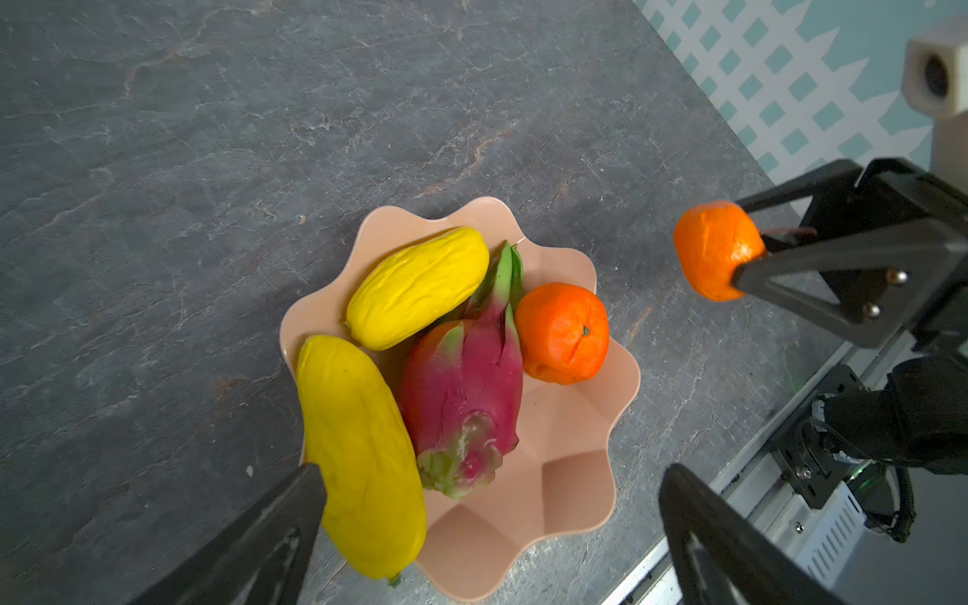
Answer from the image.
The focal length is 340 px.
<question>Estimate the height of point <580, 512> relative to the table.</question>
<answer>Its height is 60 mm.</answer>
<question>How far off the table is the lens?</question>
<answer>The camera is at 290 mm.</answer>
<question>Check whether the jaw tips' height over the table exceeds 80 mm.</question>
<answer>yes</answer>
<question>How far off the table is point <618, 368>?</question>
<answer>Its height is 61 mm.</answer>
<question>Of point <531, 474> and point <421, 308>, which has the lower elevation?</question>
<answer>Point <531, 474> is lower.</answer>
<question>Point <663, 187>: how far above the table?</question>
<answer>It's 0 mm up.</answer>
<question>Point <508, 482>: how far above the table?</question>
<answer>It's 27 mm up.</answer>
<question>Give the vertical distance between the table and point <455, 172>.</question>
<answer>It's 0 mm up.</answer>
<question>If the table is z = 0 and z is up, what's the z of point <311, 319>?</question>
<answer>Its height is 60 mm.</answer>
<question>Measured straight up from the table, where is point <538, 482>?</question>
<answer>It's 33 mm up.</answer>
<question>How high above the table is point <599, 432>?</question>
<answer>It's 49 mm up.</answer>
